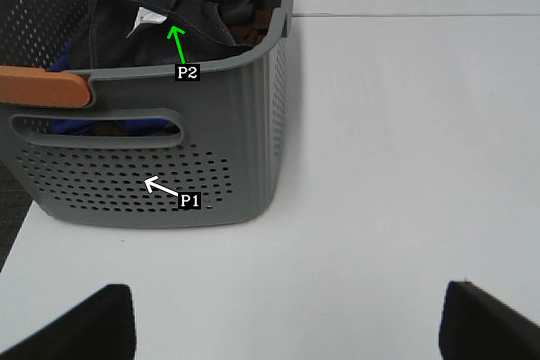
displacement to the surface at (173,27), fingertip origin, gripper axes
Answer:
left by 10.4 cm, up by 7.2 cm and forward by 35.7 cm
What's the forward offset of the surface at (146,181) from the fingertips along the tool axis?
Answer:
roughly 24.9 cm
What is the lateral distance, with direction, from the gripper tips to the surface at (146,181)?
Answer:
left by 11.3 cm
